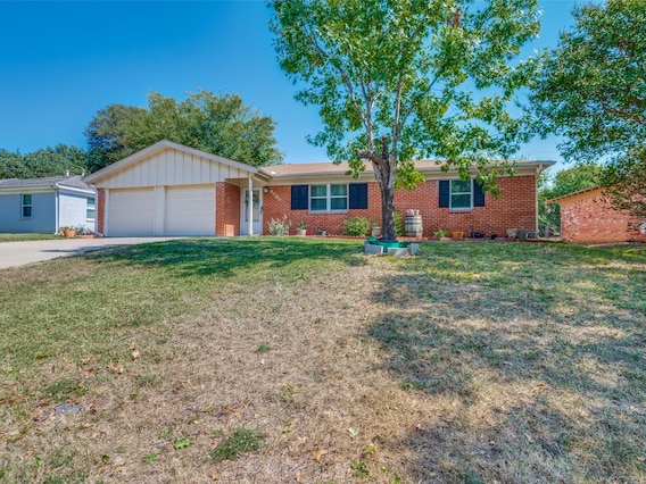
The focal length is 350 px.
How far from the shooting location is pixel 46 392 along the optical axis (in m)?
2.85

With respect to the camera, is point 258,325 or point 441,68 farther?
point 441,68

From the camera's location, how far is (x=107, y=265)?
22.1ft

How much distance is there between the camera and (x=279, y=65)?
25.3 feet

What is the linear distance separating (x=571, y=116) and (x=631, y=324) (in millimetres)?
5731

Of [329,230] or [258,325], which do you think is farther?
[329,230]

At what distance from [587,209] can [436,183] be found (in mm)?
8609

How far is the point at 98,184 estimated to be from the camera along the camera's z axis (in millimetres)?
15646

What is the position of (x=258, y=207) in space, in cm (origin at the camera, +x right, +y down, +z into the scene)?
(-283, -152, 1553)

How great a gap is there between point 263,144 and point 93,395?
2457 centimetres

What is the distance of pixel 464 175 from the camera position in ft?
23.3

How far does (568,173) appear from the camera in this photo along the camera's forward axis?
28479mm

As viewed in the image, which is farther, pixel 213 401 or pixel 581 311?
pixel 581 311

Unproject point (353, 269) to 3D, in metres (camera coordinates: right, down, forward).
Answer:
(0.48, 0.44, 5.56)

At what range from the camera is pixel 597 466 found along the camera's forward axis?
73.7 inches

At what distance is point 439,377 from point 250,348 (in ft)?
5.64

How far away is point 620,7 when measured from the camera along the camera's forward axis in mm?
6721

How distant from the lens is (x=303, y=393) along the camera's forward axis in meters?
2.67

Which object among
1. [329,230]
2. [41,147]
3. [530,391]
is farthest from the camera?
[41,147]

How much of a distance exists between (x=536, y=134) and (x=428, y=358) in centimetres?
737

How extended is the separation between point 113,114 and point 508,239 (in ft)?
130

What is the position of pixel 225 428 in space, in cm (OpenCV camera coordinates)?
(-65, 126, 237)

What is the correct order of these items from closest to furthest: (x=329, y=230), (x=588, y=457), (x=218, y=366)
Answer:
(x=588, y=457) < (x=218, y=366) < (x=329, y=230)
